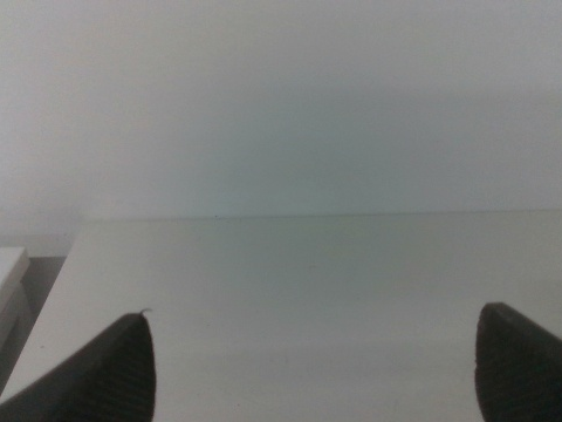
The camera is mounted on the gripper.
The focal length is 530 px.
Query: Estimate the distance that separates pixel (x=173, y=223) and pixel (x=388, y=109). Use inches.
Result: 12
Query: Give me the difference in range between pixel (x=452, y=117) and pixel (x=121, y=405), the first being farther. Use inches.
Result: 22
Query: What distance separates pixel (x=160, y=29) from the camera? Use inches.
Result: 23
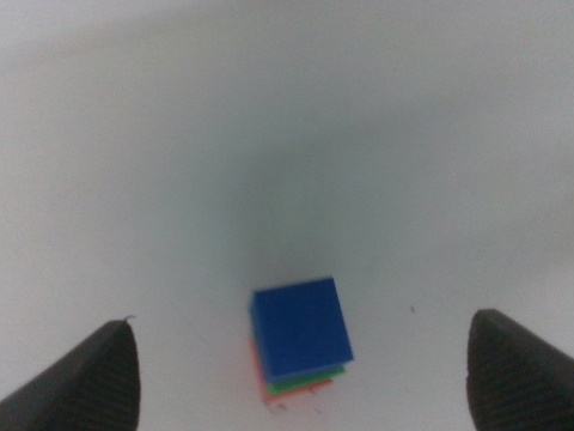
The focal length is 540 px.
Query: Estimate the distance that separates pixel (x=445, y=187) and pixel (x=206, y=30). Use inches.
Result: 11
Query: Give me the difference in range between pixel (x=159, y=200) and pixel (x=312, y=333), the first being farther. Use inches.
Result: 7
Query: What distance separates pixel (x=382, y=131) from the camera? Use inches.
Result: 21
